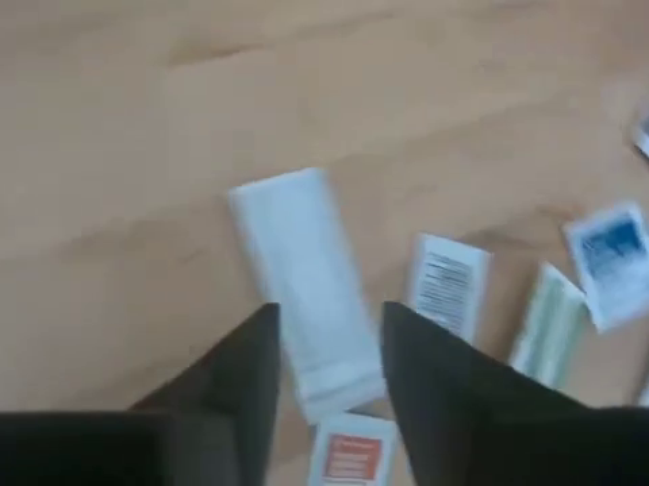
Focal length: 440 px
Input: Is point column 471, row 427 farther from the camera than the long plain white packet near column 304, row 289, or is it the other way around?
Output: long plain white packet near column 304, row 289
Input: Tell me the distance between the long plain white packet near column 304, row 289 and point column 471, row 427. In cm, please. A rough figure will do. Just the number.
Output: 9
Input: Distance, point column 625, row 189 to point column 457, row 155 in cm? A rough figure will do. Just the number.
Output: 10
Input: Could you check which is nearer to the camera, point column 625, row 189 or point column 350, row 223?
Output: point column 350, row 223
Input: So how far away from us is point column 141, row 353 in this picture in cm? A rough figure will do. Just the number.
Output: 13
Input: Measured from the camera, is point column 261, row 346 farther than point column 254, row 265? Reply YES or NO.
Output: NO.
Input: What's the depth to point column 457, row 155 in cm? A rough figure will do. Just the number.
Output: 19
